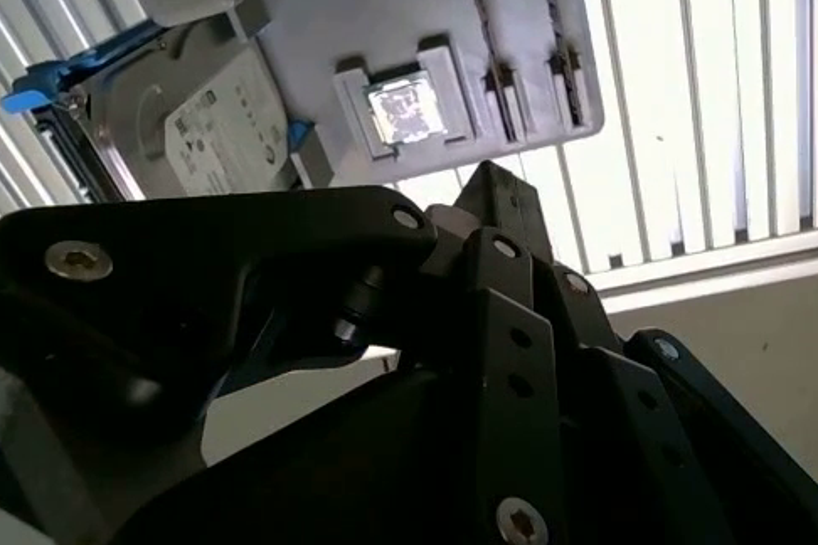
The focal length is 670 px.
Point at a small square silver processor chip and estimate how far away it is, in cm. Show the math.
Location: (403, 103)
Endpoints: (396, 79), (416, 142)
Apparent size = √((416 - 396)² + (142 - 79)²) = 66 px
Actual size ≈ 3.6 cm
Depth = focal length × actual size / apparent size = 670 × 3.6 / 66 = 36.5 cm
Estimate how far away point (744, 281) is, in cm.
43.2
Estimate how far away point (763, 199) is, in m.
0.40
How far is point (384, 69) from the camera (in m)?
0.36
